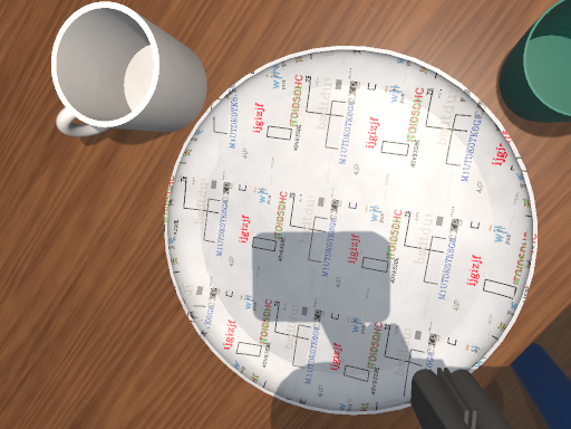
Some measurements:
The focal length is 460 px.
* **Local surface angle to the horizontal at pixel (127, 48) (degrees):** 88°
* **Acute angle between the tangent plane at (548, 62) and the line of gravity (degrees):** 90°
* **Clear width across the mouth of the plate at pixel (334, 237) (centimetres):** 26.8 cm
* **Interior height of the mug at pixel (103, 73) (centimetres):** 7.7 cm
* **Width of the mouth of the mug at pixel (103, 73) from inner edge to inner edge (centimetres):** 7.1 cm
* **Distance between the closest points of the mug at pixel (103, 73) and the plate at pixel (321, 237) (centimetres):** 1.1 cm
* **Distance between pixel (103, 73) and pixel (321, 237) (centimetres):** 21.0 cm
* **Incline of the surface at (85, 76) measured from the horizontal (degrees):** 89°
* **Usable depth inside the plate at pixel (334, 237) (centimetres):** 1.6 cm
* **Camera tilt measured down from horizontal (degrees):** 76°
